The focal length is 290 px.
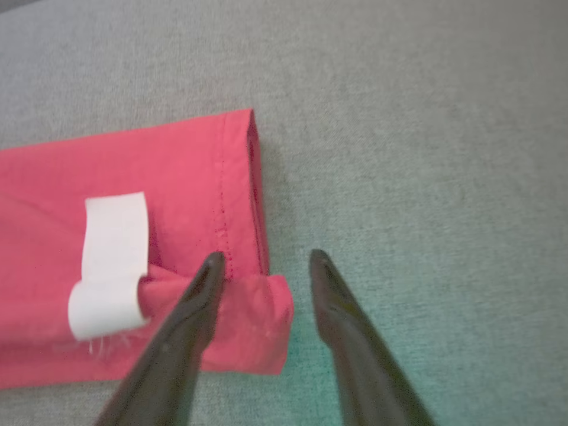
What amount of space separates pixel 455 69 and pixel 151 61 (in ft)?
0.59

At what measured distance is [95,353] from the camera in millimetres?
113

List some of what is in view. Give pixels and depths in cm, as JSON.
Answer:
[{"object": "white tag", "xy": [114, 236], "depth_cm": 11.4}]

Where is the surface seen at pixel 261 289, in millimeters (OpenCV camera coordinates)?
(-9, 29, 108)

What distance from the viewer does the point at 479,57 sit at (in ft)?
0.59

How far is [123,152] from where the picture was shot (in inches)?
5.49

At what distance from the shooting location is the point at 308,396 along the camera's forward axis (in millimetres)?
116

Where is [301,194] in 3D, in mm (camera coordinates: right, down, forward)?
(8, -9, 146)

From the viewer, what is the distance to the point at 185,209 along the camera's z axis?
126 mm

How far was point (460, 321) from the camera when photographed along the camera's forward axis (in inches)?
4.95

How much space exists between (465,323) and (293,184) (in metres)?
0.10

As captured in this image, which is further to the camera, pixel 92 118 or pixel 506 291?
pixel 92 118

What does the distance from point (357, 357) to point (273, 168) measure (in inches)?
4.03

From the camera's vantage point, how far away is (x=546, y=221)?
0.14 m

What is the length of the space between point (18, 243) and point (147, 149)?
7.3 cm

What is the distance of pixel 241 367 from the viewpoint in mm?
110

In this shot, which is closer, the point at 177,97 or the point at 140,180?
the point at 140,180

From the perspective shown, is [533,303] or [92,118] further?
[92,118]
